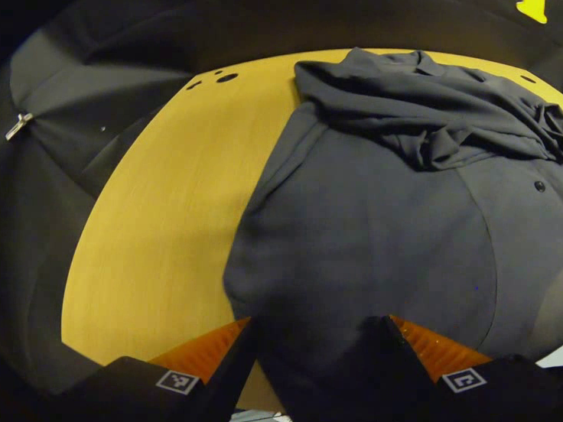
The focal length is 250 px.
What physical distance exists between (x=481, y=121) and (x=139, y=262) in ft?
1.271

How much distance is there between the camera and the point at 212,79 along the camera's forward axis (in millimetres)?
539

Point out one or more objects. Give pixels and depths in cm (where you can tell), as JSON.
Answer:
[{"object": "yellow wooden table", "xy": [165, 227], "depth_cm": 23.7}, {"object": "dark grey buttoned shirt", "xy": [364, 235], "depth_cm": 17.4}, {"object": "metal clip", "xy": [18, 126]}]

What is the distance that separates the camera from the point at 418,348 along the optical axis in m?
0.084

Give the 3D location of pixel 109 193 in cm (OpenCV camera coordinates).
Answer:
(-27.3, -3.3, 31.5)

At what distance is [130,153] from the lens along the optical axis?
37.8 centimetres

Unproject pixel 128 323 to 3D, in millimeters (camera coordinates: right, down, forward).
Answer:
(-152, 117, 176)

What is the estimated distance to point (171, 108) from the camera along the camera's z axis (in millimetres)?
462

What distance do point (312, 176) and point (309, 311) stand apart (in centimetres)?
13.6

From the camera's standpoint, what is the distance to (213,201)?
0.796 ft

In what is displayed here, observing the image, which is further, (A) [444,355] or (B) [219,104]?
(B) [219,104]

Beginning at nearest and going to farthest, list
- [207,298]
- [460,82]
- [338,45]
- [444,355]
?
[444,355] < [207,298] < [460,82] < [338,45]

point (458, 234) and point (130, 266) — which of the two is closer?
point (458, 234)

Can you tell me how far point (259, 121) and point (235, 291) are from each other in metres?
0.257

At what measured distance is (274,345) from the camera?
140 millimetres

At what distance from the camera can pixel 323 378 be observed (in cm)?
11.9

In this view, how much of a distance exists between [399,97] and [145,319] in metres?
0.365

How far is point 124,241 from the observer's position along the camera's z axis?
0.240m
